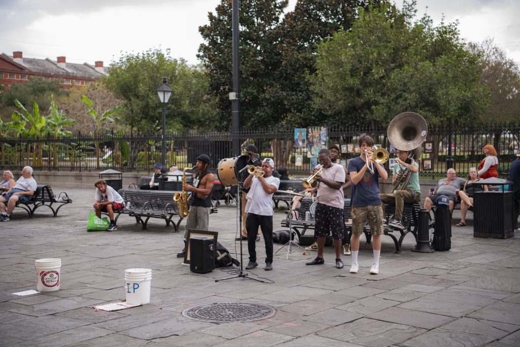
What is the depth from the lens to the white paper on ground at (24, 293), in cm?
710.9
